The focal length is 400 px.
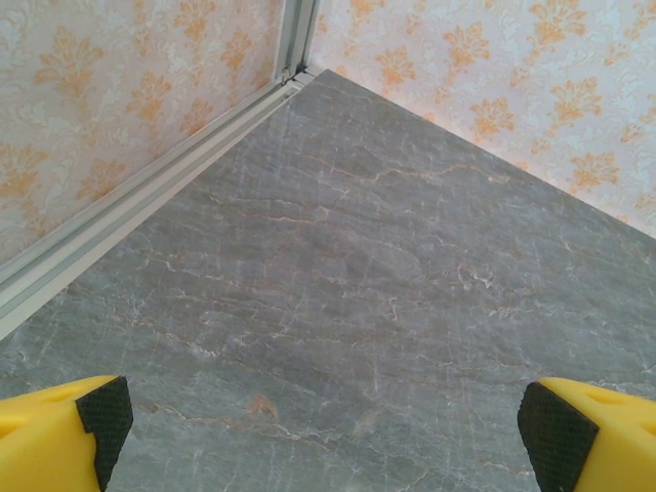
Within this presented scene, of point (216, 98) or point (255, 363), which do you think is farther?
point (216, 98)

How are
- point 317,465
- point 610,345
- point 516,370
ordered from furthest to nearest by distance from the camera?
point 610,345, point 516,370, point 317,465

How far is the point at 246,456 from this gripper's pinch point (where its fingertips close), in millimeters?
203

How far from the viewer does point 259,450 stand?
265mm

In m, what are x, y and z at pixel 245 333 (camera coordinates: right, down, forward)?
(-0.060, 0.067, 0.310)

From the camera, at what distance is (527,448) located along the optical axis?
93mm

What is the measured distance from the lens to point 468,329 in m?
0.360

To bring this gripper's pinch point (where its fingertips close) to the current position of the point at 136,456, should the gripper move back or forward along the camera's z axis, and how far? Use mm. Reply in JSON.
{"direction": "forward", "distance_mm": 154}

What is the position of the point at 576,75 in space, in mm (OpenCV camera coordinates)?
(284, -192, 447)

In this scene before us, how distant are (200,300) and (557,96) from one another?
0.457 meters

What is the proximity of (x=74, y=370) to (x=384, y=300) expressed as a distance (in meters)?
0.242

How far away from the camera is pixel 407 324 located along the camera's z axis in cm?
34.9

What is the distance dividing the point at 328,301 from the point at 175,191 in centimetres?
17.6

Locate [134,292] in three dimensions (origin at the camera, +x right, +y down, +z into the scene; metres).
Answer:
(-0.145, 0.035, 0.309)

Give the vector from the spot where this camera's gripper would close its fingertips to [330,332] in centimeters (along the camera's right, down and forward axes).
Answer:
(0.5, 3.5, 23.4)

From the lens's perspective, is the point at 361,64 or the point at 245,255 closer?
the point at 245,255

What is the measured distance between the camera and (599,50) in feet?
1.390

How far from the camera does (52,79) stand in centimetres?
29.2

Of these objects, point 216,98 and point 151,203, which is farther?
point 216,98

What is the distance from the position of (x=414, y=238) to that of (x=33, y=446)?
1.236 feet

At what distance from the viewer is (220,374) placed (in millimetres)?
288

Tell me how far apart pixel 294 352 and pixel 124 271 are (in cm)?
14.9

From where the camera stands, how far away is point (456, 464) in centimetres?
28.8

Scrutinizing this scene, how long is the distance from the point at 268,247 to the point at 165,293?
0.095 metres

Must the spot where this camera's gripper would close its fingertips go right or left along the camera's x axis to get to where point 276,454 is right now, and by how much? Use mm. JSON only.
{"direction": "left", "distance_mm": 32}

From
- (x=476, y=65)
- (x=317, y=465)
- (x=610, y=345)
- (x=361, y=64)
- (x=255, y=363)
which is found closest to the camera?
(x=317, y=465)

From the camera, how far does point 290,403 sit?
287 millimetres
